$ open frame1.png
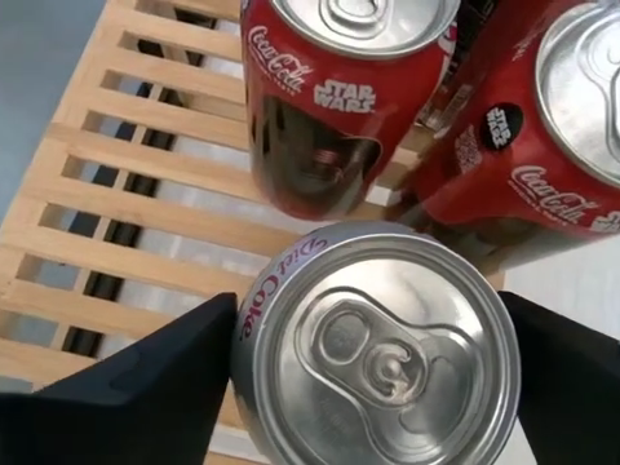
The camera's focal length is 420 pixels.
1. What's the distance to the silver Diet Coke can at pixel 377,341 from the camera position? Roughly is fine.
roughly 0.08 m
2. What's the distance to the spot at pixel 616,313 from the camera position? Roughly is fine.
roughly 0.40 m
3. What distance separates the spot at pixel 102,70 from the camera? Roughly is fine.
roughly 0.23 m
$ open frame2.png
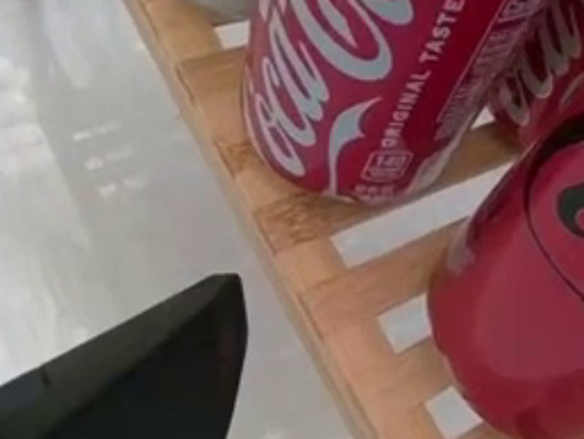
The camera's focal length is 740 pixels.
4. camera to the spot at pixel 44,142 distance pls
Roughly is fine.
roughly 0.41 m
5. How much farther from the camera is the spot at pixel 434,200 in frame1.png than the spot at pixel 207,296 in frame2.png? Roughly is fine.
0.06 m
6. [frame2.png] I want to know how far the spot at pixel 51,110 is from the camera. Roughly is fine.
roughly 0.41 m
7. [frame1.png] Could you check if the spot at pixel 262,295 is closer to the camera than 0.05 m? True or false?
false
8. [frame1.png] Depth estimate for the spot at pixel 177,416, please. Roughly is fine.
roughly 0.07 m
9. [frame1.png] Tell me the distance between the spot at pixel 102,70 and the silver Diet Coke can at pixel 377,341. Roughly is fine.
roughly 0.22 m
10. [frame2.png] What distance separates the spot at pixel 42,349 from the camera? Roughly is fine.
roughly 0.36 m
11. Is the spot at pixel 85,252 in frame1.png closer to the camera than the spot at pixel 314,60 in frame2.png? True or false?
false
